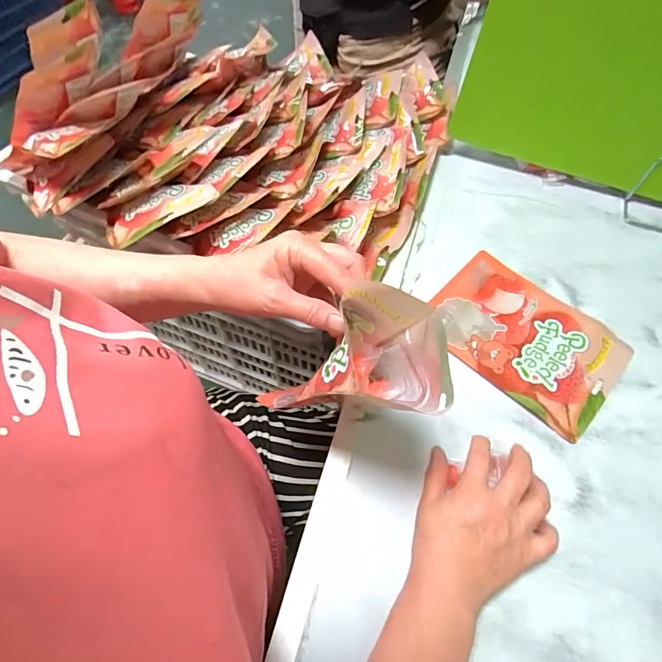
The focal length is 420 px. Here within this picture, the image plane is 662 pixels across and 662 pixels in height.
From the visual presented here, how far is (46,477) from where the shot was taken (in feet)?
0.568

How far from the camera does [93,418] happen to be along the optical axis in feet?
0.676

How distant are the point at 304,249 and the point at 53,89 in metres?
0.601

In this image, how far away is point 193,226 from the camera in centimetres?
59.3

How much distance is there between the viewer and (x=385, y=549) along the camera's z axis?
0.393 m

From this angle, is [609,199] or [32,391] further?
[609,199]

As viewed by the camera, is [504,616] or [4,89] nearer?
[504,616]

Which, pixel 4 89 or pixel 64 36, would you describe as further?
pixel 4 89

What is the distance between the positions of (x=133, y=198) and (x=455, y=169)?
0.482m

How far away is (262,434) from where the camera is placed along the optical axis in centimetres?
52.4

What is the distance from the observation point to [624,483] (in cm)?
42.1

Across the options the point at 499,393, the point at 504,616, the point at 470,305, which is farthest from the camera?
the point at 470,305

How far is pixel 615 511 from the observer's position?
1.342ft

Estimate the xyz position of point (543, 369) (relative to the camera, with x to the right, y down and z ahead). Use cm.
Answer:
(24.2, 4.4, 48.0)

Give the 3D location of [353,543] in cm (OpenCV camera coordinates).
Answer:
(2.1, 20.3, 40.1)

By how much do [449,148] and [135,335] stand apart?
1.913ft

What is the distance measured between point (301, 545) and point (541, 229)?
1.652ft

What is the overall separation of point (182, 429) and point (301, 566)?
8.77 inches

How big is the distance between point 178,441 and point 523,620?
0.336 meters

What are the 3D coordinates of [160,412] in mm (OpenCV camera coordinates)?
(-98, 47, 243)

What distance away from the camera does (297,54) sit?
0.831 m

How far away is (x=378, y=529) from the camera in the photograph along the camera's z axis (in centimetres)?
40.4

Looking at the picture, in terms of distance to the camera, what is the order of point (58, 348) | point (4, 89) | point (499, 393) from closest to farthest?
point (58, 348) < point (499, 393) < point (4, 89)
